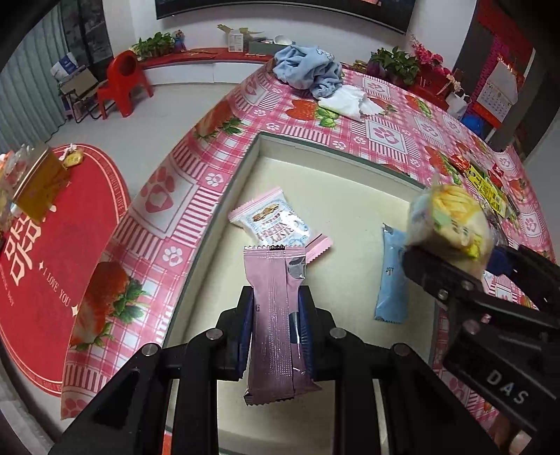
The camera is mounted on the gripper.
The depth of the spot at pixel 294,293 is 12 cm.
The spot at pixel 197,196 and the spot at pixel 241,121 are 14 cm apart.
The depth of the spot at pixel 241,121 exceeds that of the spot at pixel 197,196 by 6 cm.
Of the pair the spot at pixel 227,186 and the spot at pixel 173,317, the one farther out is the spot at pixel 227,186.
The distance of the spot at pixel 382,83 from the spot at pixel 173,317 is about 64 cm.
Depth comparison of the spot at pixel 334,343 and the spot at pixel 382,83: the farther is the spot at pixel 382,83.
